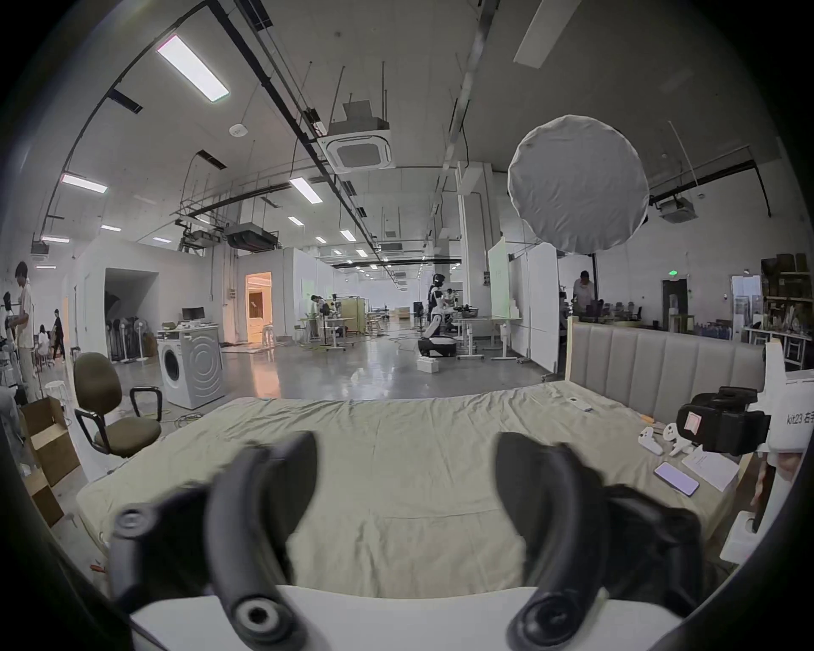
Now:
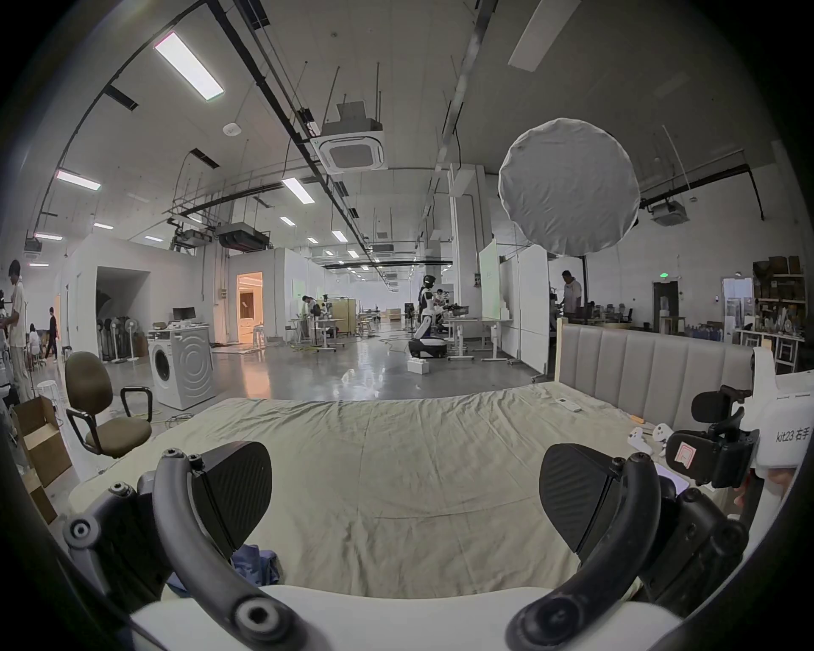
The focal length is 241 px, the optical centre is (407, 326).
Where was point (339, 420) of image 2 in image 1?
[350, 419]
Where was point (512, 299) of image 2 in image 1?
[521, 297]
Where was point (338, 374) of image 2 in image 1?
[347, 373]
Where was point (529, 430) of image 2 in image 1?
[540, 430]
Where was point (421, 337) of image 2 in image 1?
[431, 336]
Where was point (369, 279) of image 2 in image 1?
[378, 278]
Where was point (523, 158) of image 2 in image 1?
[532, 155]
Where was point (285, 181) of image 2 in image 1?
[293, 181]
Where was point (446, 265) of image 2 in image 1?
[454, 264]
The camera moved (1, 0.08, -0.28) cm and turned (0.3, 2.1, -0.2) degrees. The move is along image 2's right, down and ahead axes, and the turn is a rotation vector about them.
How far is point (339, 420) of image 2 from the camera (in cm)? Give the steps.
Match in image 1: (350, 419)
Lens distortion: small
Without the rotation = (350, 419) rotated by (-0.3, -2.1, 0.2) degrees = (340, 421)
Shift in x = 340 - 339 = 1 px, too small to triangulate
Depth by eye ≈ 96.0 cm
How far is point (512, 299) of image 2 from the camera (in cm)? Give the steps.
Match in image 1: (521, 297)
Lens distortion: too large to triangulate
Depth by eye ≈ 389.2 cm
